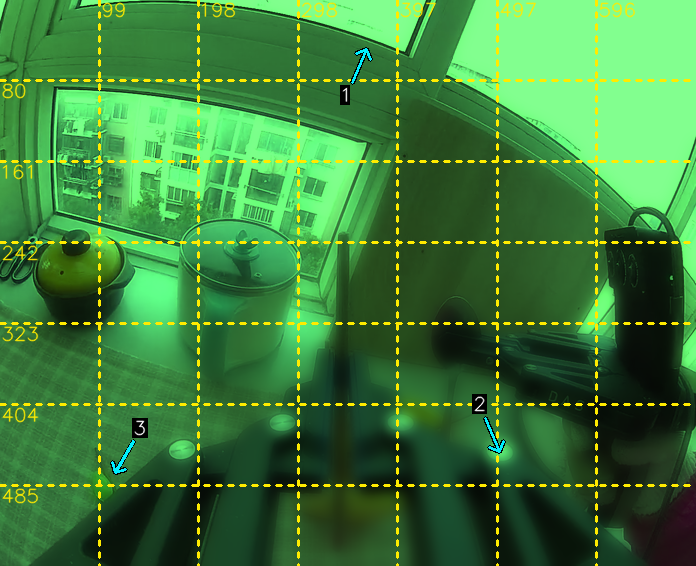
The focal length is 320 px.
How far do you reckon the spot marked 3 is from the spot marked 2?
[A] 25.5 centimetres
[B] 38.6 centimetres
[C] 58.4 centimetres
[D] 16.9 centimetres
B
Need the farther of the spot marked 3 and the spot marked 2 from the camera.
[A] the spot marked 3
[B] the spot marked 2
A
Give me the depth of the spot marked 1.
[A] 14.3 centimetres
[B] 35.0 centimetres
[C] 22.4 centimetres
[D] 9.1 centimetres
B
